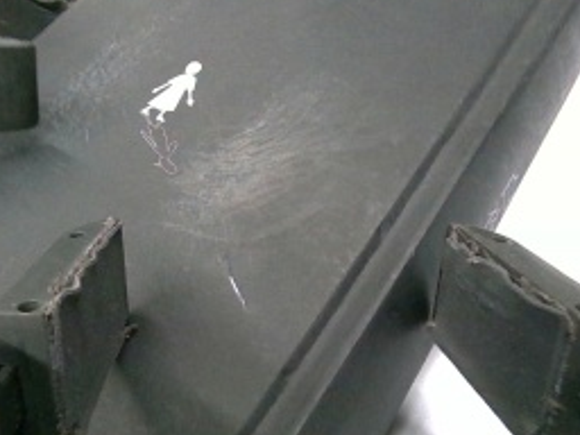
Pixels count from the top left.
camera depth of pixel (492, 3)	5.3 in
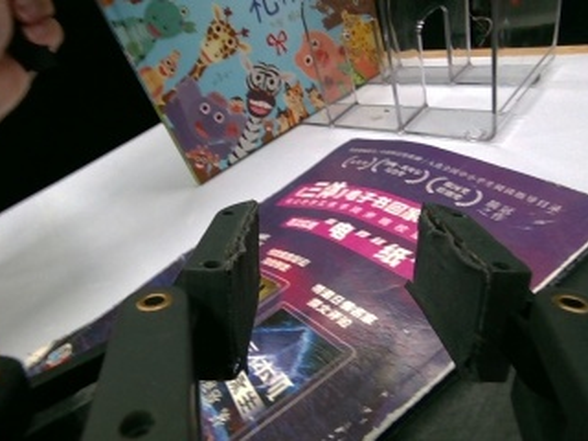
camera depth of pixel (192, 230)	12.9 in
